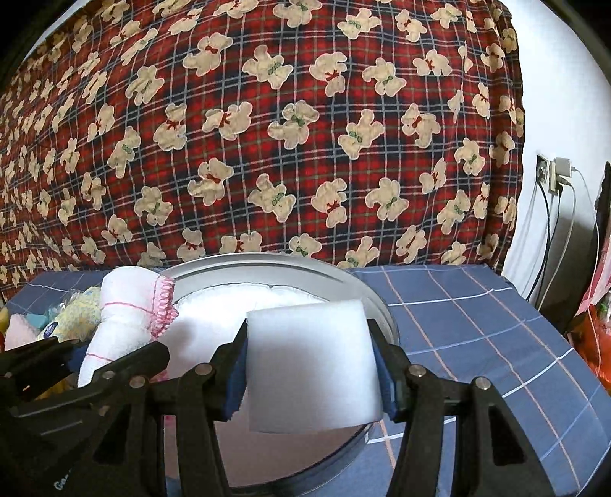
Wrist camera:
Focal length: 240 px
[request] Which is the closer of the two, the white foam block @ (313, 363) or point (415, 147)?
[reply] The white foam block @ (313, 363)
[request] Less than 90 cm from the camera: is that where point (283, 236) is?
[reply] Yes
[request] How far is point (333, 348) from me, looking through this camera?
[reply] 9.1 cm
